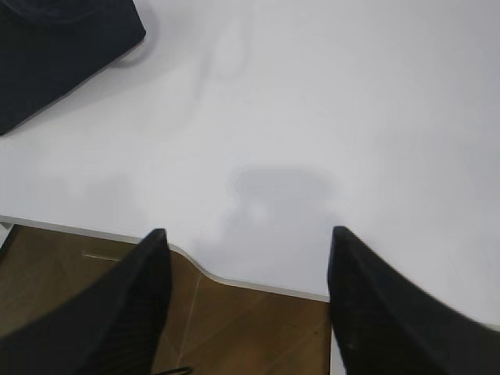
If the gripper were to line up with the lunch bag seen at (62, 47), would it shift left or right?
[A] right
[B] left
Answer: [B] left
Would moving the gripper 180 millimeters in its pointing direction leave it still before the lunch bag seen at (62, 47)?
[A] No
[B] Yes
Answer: [B] Yes
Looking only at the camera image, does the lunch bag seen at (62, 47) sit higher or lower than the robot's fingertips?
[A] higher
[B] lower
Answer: [A] higher
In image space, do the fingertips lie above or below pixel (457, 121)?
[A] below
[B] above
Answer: [A] below
